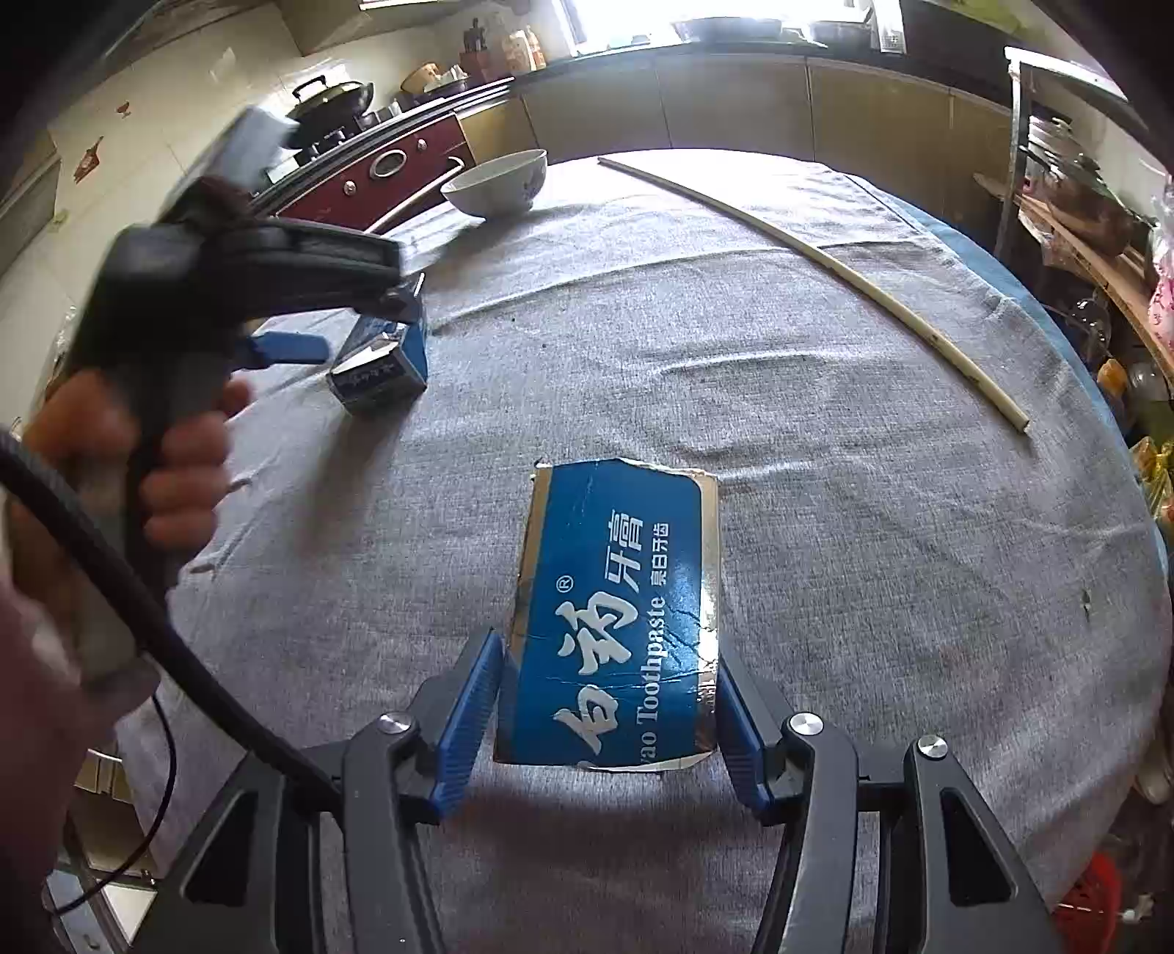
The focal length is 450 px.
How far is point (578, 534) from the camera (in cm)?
11.6
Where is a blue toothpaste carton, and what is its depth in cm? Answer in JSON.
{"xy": [609, 680], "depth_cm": 9.7}
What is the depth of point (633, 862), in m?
0.11
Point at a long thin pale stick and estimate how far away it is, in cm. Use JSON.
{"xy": [910, 319], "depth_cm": 18.5}
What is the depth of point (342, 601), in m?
0.18
